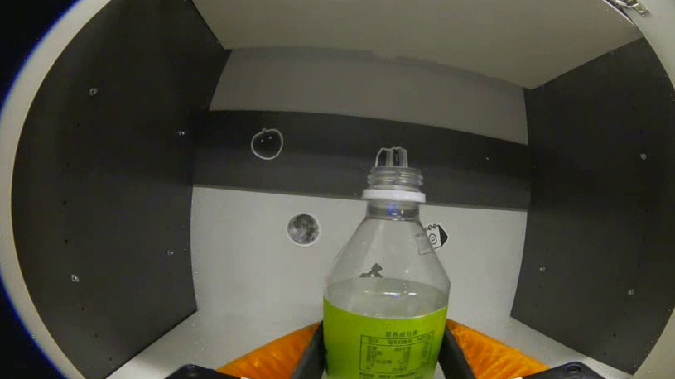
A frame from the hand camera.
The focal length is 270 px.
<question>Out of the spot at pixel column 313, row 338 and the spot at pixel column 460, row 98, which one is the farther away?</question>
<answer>the spot at pixel column 460, row 98</answer>
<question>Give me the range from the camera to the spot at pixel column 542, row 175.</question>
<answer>approx. 297 mm</answer>
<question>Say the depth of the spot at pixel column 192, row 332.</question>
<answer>approx. 254 mm</answer>
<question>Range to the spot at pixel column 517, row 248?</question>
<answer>approx. 323 mm</answer>
